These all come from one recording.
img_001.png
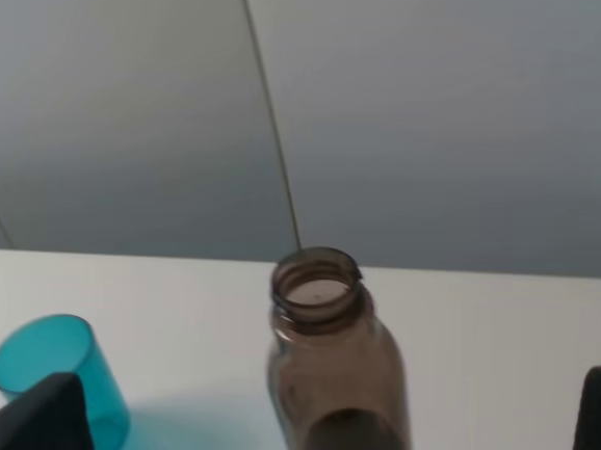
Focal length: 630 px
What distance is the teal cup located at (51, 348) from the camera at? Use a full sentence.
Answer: From the lens, the teal cup located at (51, 348) is about 44.1 cm away.
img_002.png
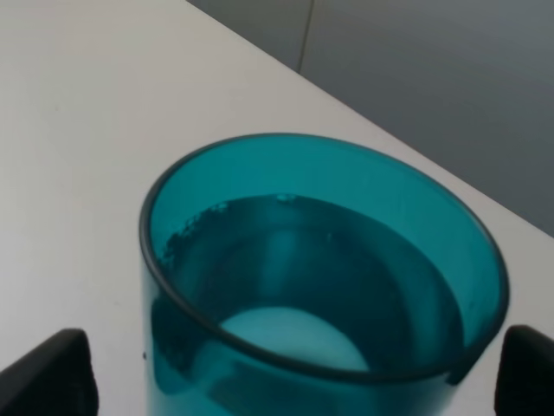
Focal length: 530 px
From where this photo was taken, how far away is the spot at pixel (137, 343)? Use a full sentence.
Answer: In camera coordinates, the spot at pixel (137, 343) has a depth of 17.6 cm.
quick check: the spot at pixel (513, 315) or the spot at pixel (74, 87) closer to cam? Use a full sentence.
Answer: In this photo, of the spot at pixel (513, 315) and the spot at pixel (74, 87), the one closer to the camera is the spot at pixel (513, 315).
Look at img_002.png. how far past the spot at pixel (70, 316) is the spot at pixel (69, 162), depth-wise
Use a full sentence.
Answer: The range offset of the spot at pixel (69, 162) beyond the spot at pixel (70, 316) is 5.8 cm.
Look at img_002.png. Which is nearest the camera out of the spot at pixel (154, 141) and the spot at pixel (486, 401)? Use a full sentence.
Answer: Looking at the spot at pixel (154, 141) and the spot at pixel (486, 401), the camera sits closer to the spot at pixel (486, 401).
